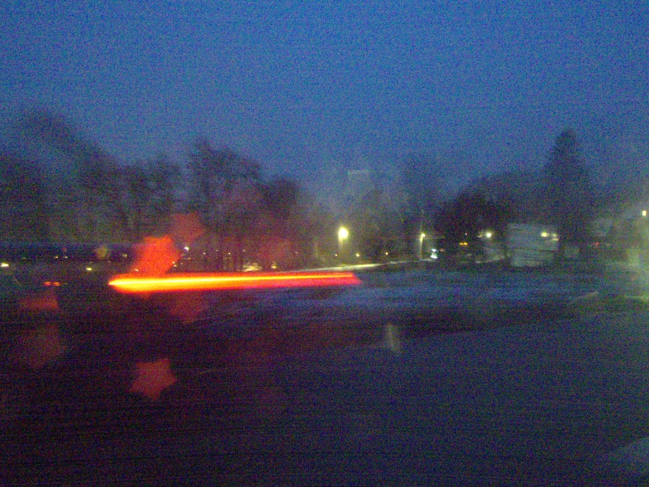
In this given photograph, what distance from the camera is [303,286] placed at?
3.31m

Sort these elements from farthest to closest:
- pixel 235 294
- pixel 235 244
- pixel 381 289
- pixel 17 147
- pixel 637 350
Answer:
pixel 17 147 > pixel 637 350 > pixel 381 289 > pixel 235 244 > pixel 235 294

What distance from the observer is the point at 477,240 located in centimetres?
4881

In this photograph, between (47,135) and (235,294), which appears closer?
(235,294)

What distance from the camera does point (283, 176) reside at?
70333 mm

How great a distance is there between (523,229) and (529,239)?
3.17 ft

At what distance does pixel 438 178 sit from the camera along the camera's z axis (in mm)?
43946

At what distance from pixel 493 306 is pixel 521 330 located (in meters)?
1.33

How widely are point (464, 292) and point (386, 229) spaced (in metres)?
28.8

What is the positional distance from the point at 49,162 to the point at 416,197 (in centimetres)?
4009

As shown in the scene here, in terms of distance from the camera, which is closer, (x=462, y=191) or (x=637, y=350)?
(x=637, y=350)

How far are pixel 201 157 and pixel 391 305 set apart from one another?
64.0 metres

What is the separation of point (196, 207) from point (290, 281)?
173 feet

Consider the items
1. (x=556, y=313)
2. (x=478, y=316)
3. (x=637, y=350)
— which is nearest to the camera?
(x=637, y=350)

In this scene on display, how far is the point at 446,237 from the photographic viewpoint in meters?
45.2

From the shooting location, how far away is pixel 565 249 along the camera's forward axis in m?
70.1

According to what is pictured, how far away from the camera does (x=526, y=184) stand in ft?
163

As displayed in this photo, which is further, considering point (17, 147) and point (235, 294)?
point (17, 147)

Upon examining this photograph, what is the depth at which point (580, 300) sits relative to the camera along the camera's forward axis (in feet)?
32.0

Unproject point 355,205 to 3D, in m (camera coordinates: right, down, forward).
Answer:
(3.36, -3.89, 43.24)

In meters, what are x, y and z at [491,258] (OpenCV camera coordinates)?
(20.31, 1.77, 47.93)

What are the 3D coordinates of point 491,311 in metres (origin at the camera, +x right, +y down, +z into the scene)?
(3.40, 1.34, 8.00)

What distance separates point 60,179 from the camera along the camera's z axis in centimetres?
4593
